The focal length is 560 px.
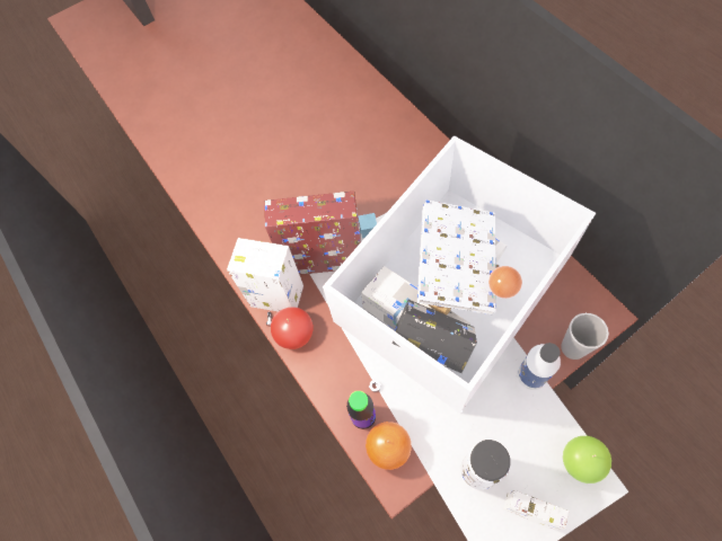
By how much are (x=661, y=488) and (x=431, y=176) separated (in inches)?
49.66

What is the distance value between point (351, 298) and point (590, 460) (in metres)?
0.504

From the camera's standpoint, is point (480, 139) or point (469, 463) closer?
point (469, 463)

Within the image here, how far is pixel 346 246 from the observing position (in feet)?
3.509

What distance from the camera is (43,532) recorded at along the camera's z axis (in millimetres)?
1715

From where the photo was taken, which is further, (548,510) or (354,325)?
(354,325)

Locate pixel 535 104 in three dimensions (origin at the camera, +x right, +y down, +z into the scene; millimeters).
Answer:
(355, -339, 1136)

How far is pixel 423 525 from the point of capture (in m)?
1.653

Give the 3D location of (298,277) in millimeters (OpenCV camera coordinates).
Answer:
(-124, 14, 1102)

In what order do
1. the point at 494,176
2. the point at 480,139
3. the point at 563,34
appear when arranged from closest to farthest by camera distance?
the point at 563,34
the point at 494,176
the point at 480,139

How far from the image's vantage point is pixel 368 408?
927mm

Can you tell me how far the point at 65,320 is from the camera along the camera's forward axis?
3.780 feet

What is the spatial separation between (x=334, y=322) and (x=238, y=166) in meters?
0.458

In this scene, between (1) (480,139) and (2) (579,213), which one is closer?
(2) (579,213)

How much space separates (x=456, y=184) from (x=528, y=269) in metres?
0.236

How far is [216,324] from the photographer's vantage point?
198.1 cm

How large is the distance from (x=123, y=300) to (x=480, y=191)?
1302 mm

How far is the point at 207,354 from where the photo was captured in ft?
6.343

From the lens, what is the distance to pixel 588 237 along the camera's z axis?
1.245 metres

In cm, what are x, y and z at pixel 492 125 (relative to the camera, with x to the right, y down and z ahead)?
(30.9, -34.1, 131.0)

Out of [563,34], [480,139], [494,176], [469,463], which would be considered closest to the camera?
[469,463]

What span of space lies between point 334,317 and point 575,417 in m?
1.067

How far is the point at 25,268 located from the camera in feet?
3.677
